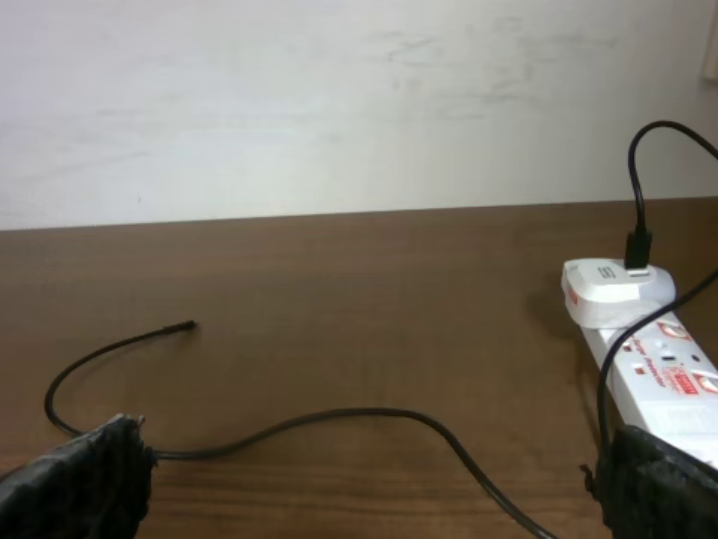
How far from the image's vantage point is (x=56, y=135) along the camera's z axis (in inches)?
24.06

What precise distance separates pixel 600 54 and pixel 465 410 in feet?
1.390

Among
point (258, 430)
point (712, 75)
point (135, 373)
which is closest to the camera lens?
point (258, 430)

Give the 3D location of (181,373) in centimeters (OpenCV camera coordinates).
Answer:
(-13.8, 8.1, 38.3)

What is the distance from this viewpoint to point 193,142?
0.601 m

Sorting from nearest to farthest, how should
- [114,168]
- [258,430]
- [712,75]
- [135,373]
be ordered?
[258,430] → [135,373] → [712,75] → [114,168]

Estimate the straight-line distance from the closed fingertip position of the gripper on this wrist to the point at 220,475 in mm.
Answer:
237

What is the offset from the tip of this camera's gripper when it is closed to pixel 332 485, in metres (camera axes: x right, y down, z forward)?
(-0.019, 0.091, 0.187)

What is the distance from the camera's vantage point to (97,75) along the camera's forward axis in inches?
22.48

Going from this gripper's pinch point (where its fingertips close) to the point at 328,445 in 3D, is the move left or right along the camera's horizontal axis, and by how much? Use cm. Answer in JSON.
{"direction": "left", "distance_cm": 2.3}

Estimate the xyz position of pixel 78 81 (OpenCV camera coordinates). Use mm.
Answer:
(-328, -220, 576)

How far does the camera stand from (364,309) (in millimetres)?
436

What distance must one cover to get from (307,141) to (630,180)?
1.302ft

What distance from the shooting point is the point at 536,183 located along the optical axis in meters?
0.590

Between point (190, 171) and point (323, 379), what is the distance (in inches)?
14.95

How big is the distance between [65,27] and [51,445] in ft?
1.507

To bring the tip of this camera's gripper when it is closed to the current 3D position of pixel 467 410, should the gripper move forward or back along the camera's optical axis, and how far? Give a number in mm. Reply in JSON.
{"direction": "forward", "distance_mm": 225}

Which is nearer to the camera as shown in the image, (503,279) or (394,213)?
(503,279)

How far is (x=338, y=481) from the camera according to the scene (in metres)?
0.284

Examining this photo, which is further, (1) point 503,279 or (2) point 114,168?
(2) point 114,168

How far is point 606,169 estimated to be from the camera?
574 millimetres

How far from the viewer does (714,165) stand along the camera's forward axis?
1.836 feet

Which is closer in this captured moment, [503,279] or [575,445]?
[575,445]

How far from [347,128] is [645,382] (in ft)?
1.368

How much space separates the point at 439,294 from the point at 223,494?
248 millimetres

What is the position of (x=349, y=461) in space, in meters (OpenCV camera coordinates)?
(-0.006, 0.117, 0.295)

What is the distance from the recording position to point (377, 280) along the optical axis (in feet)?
1.561
